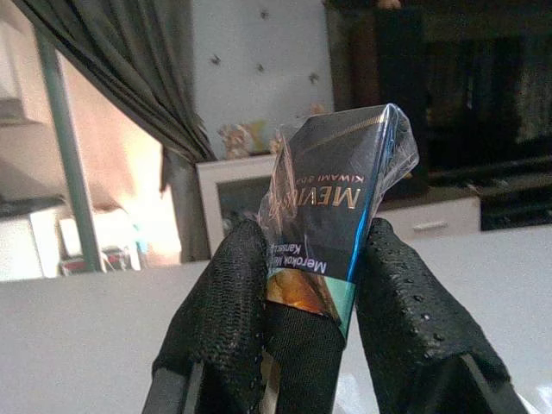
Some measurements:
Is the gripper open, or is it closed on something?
The gripper is closed on a small dark pack.
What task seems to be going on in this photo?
The gripper seems to be picking up or moving a small item above a white surface.
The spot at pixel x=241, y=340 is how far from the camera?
about 0.060 metres
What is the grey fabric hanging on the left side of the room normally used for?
It is a curtain, normally used to block light or give privacy at a window or doorway.
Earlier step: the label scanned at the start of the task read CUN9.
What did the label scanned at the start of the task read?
CUN9
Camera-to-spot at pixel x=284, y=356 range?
about 0.078 metres
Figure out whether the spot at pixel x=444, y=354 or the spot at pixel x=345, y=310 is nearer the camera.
the spot at pixel x=444, y=354
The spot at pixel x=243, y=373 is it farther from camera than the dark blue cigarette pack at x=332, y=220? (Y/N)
N
